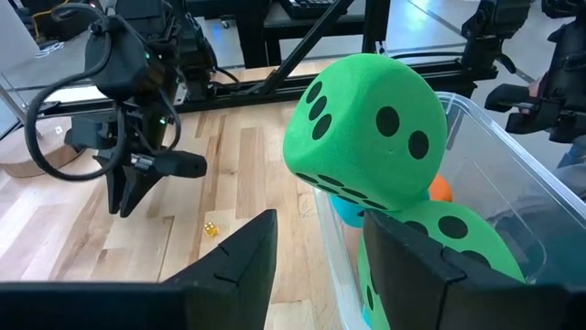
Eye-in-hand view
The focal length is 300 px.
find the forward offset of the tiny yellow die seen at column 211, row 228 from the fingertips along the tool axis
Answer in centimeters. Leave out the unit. 24.8
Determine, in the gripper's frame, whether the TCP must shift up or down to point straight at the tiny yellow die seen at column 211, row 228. down
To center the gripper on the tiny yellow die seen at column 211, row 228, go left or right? left
